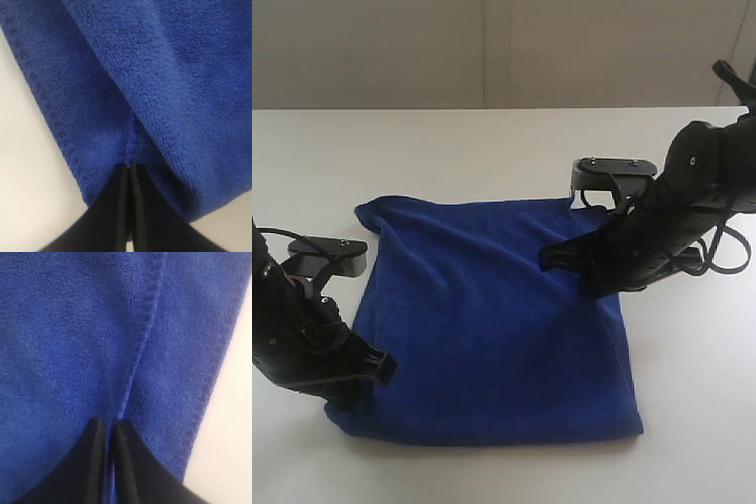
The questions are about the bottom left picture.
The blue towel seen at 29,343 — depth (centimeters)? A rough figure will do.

It's about 13 cm away.

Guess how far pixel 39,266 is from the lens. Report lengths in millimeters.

That's 126 mm.

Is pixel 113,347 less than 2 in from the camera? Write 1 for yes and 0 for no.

0

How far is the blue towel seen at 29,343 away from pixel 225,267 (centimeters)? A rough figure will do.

~9 cm

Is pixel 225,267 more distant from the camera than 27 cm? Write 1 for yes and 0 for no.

0

